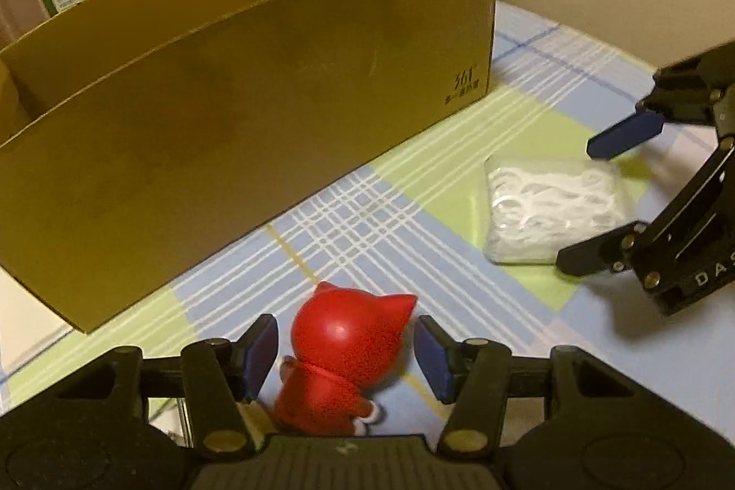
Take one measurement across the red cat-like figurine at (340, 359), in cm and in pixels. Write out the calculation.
True span ≈ 3.9 cm
Edges: (293, 346), (387, 372)
Apparent span = √((387 − 293)² + (372 − 346)²) = 98 px
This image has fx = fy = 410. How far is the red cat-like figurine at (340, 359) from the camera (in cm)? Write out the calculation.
Distance = focal length × true span / apparent span = 410 × 3.9 / 98 = 16.3 cm
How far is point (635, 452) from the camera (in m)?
0.047
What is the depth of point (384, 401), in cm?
17.2
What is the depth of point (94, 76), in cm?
29.8
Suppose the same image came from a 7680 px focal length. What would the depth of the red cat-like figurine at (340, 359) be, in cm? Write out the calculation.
Distance = focal length × true span / apparent span = 7680 × 3.9 / 98 = 305.6 cm
